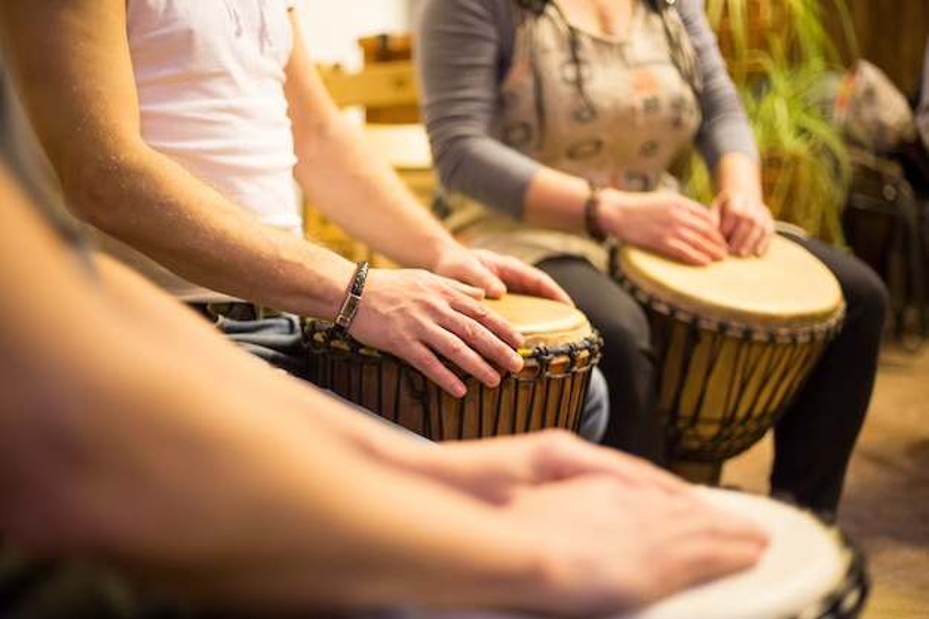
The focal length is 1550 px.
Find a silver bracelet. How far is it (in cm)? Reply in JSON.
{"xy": [353, 296], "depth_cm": 157.1}
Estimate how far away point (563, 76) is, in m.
2.10
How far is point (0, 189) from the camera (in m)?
0.94
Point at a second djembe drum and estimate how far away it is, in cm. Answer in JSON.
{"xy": [730, 343], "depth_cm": 192.0}
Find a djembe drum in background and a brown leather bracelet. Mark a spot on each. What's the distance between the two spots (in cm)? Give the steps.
Djembe drum in background: at (483, 404), depth ≈ 162.8 cm
Brown leather bracelet: at (592, 214), depth ≈ 204.0 cm
Offset across the image ≈ 27.0 cm
Depth offset = 204.0 - 162.8 = 41.2 cm
Distance = √(offset across the image² + depth offset²) = √(27.0² + 41.2²) = 49.3 cm
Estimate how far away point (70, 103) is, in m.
1.50
